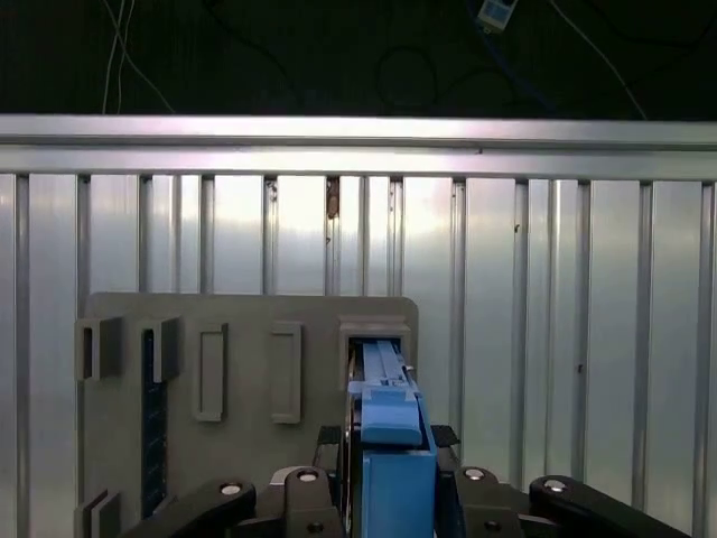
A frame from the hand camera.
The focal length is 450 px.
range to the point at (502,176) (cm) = 28.4
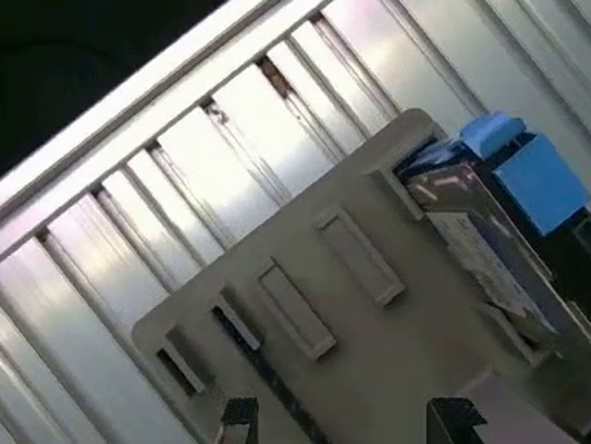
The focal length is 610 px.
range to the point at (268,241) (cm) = 34.1
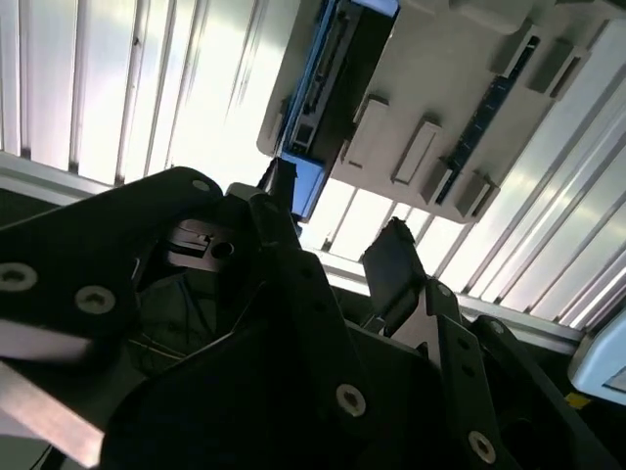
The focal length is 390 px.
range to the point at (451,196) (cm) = 34.4
